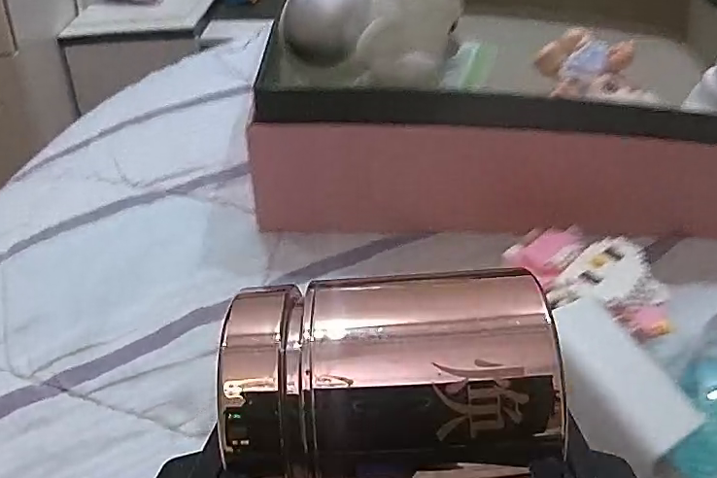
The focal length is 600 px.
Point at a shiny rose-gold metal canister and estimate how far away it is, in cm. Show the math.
Position in the image: (394, 397)
Edges: (215, 418), (563, 394)
Span in pixels = sqrt((563 - 215)^2 + (418 - 394)^2) = 349 px
True span ≈ 5.4 cm
Depth = focal length * true span / span in pixels = 600 * 5.4 / 349 = 9.3 cm
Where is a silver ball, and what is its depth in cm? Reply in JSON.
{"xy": [326, 14], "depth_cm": 19.5}
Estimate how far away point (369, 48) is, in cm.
18.5
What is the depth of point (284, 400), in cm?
8.7
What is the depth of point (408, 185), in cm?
20.1
